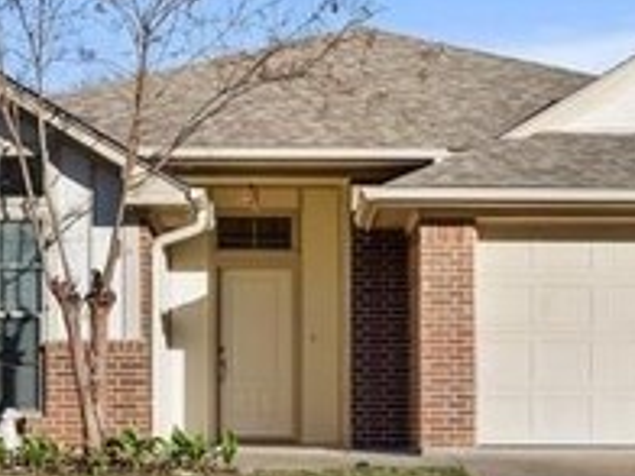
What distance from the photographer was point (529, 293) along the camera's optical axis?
1501 centimetres

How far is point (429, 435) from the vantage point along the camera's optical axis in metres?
14.7

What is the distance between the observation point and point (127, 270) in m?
14.6

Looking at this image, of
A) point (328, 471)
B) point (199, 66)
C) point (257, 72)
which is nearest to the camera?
point (328, 471)

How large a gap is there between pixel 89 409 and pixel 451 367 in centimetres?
331

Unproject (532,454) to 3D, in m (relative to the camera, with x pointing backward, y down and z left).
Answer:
(-14.46, 1.94, -1.93)

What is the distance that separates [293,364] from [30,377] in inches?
132

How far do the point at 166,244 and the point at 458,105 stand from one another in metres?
3.77

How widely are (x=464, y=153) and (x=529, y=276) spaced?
1409mm

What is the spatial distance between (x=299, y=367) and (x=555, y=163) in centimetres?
372

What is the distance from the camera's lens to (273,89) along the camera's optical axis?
17.5 metres

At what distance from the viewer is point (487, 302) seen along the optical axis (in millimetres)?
15015

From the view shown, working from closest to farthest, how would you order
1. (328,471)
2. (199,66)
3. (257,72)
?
(328,471) < (257,72) < (199,66)

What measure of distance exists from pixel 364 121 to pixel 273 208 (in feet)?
4.44

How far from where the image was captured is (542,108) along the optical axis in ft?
54.3

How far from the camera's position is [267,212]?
55.9ft

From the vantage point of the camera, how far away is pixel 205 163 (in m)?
16.2

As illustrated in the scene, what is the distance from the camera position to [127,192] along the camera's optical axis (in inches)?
556

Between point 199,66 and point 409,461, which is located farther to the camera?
point 199,66

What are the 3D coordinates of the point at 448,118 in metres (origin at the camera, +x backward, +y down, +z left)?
(-16.97, -1.27, -1.39)

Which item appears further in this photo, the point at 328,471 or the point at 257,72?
the point at 257,72

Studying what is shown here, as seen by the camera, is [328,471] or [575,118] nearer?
[328,471]

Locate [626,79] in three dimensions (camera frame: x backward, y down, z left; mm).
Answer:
(-16318, -1625, -3169)
